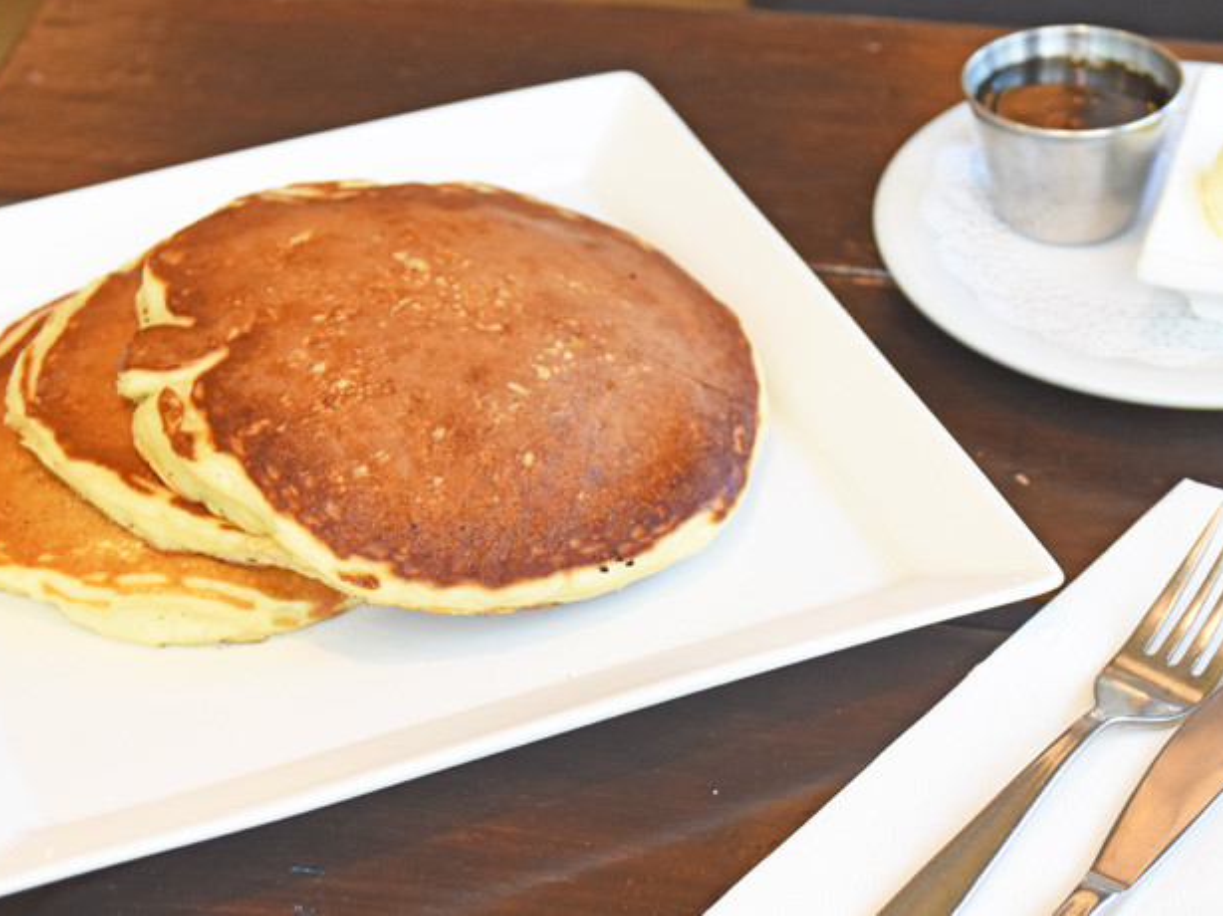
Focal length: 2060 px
Query: Distance from the buttermilk pancake at pixel column 443, row 393 to the dark syrup at pixel column 1072, row 94? Answer in cm. Round it.
Result: 23 centimeters
Query: Teleop here, how wide is the syrup in metal cup at pixel column 1070, row 126 so I can set the jaws? Answer in cm. Round it.
Result: 6 centimeters
Query: real length of the dark syrup at pixel column 1072, row 94? Answer in cm. Round it.
Result: 6 centimeters
